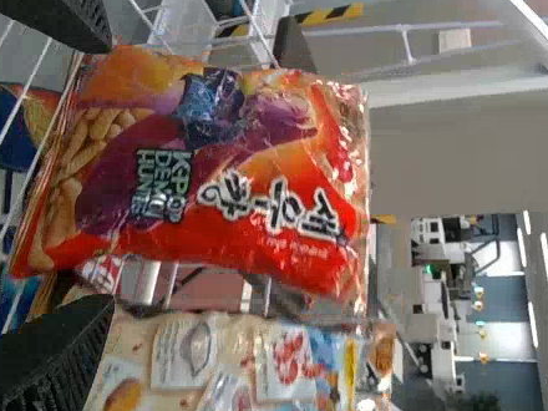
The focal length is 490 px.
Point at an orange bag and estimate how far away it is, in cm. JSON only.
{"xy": [181, 161], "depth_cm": 27.4}
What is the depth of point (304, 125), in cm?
30.4
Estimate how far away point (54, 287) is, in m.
0.27
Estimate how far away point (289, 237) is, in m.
0.28
